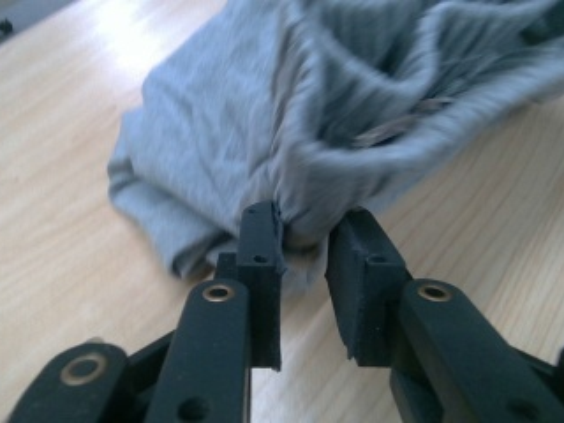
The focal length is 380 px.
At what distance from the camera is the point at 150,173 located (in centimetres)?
17.7

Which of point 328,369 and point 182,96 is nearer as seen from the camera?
point 328,369

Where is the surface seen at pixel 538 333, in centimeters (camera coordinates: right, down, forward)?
(8.6, 4.1, 13.2)

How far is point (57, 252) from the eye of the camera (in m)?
0.18

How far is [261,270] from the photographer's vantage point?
0.253ft

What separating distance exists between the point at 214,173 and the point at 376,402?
106 mm

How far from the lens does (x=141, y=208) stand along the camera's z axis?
0.18 metres

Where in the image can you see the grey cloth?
(242, 133)

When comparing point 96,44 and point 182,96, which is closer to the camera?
point 182,96

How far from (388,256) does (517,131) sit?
0.484ft

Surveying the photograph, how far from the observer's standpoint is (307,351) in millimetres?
139

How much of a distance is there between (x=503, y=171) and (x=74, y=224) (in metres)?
0.21

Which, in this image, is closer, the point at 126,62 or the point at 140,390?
the point at 140,390

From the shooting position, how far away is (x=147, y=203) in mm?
184

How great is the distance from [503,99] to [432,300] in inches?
2.34

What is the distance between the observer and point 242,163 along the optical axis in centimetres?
15.5

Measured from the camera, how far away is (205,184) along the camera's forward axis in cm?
16.4

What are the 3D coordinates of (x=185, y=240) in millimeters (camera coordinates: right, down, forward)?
(-42, 13, 165)
